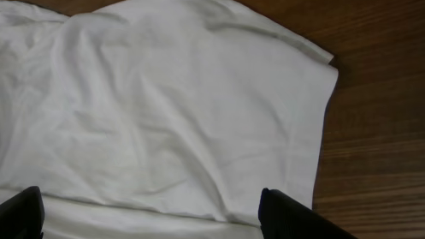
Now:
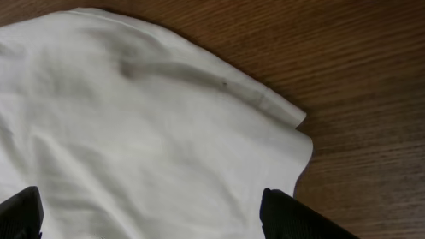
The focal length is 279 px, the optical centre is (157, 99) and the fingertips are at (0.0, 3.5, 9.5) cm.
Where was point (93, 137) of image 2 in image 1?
[176, 78]
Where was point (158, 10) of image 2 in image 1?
out of view
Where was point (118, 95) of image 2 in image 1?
[198, 46]
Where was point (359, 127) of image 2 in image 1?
[373, 66]
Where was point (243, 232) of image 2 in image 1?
[285, 145]
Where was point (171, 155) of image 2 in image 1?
[234, 89]
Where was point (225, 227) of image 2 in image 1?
[272, 142]
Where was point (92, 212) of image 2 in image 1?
[168, 135]
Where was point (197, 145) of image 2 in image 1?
[253, 79]
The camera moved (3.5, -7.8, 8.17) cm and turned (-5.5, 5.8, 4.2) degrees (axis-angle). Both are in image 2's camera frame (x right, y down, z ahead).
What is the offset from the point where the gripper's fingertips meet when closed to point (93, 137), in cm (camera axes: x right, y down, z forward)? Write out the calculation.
Match in image 1: (176, 78)
Lens distortion: small
Without the rotation = (176, 78) rotated by (5.5, -5.8, -4.2) degrees = (145, 51)
Parallax in y = 51 - 137 = -86 px
Pixels from centre = 51 - 99 = -48 px
Depth = (focal length * move down - pixels from centre * move ahead) / parallax = (279 * (-7.8) - (-48) * 8.17) / (-86) = (-2176.2 - (-392.16)) / (-86) = -1784.04 / (-86) = 20.7 cm
Right of the camera = (x - centre x) * depth / focal length = (93 - 157) * 20.7 / 279 = -4.7 cm
Down from the camera = (y - centre y) * depth / focal length = (137 - 99) * 20.7 / 279 = 2.8 cm
Offset = (right, down, depth) - fingertips = (-4.7, 2.8, 20.7) - (0.0, 3.5, 9.5) = (-4.7, -0.7, 11.2) cm
If I closed now, would that point be between the fingertips? no
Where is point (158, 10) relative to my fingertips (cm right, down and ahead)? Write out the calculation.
Match in image 1: out of view, so can't triangulate
Depth by eye: about 18.2 cm
Right of the camera = (x - centre x) * depth / focal length = (158 - 157) * 18.2 / 279 = 0.1 cm
Down from the camera = (y - centre y) * depth / focal length = (10 - 99) * 18.2 / 279 = -5.8 cm
Offset = (right, down, depth) - fingertips = (0.1, -5.8, 18.2) - (0.0, 3.5, 9.5) = (0.1, -9.3, 8.7) cm
If I closed now, would that point be between the fingertips? no
